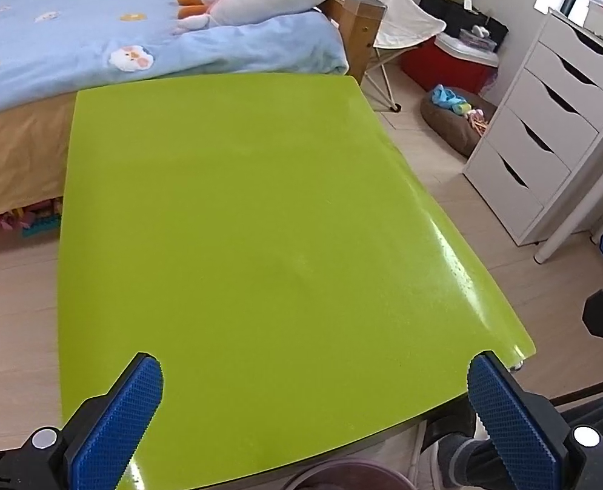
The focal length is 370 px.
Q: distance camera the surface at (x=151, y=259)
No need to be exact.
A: approximately 34 cm
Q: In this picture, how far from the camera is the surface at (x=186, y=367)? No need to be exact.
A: approximately 28 cm
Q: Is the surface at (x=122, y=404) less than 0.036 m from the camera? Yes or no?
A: no
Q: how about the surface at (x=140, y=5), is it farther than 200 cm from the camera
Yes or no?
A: no
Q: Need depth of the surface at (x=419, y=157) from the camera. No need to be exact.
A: approximately 125 cm
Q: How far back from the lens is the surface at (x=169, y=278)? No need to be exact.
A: approximately 33 cm
